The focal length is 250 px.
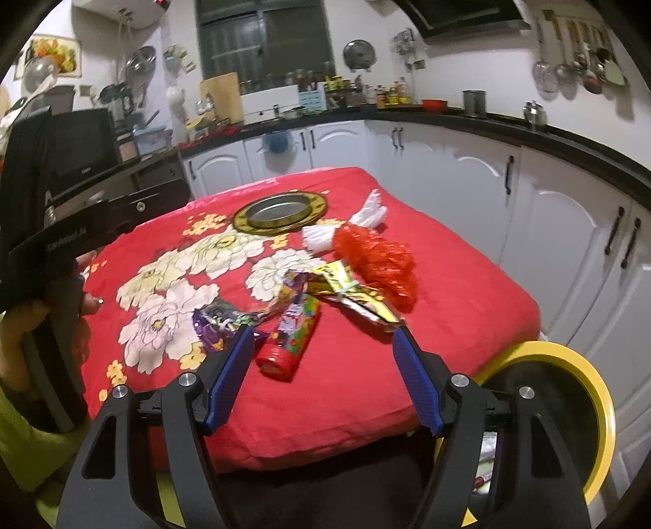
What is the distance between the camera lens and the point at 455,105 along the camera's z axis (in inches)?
47.32

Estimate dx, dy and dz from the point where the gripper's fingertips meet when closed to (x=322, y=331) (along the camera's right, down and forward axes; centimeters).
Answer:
(-0.2, 2.9, 12.1)

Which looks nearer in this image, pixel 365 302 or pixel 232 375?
pixel 232 375

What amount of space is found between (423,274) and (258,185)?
63.6 cm

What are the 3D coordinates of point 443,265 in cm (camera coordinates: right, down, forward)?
(15.9, -0.2, 30.6)

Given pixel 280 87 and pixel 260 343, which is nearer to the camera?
pixel 260 343

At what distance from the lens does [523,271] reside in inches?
24.53

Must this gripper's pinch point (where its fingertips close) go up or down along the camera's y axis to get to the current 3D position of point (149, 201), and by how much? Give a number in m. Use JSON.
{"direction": "up", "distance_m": 0.072}

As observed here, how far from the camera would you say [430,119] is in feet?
2.838

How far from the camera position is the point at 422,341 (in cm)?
22.1

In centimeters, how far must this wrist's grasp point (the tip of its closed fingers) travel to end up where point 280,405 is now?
10.7

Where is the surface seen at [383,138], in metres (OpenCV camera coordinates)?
(0.364, -0.777, 1.341)

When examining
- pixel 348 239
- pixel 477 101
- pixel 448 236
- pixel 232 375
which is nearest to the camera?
pixel 232 375

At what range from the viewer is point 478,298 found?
0.251 metres

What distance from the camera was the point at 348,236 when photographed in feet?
1.025

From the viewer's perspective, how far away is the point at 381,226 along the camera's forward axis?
0.400 m

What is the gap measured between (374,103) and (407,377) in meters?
2.290

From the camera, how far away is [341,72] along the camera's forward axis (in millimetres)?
1679

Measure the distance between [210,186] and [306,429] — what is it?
1649 millimetres

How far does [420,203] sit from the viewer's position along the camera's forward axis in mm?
1192

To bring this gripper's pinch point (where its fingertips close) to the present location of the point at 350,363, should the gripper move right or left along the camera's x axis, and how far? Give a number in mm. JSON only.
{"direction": "right", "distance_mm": 24}

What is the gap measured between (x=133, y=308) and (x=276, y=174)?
1.415 metres

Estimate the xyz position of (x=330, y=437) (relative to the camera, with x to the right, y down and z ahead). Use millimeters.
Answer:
(5, 141, 172)

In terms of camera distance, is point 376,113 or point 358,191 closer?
point 358,191

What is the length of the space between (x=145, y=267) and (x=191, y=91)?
6.382 ft

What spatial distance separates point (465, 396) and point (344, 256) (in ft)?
0.863

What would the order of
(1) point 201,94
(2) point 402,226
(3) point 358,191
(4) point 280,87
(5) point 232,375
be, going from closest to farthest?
1. (5) point 232,375
2. (2) point 402,226
3. (3) point 358,191
4. (1) point 201,94
5. (4) point 280,87
